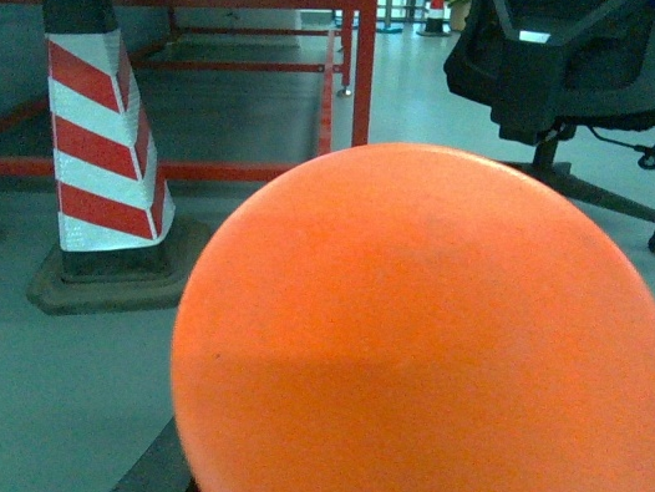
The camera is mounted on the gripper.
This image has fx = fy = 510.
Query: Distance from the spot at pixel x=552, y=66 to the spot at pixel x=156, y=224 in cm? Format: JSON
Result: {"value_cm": 84.3}
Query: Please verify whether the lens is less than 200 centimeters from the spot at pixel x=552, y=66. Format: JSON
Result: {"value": true}
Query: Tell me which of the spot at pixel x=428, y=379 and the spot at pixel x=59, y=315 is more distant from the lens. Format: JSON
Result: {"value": "spot at pixel x=59, y=315"}
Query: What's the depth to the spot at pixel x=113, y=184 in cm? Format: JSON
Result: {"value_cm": 98.0}
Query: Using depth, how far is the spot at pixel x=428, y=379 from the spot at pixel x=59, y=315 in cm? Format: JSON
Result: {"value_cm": 108.9}
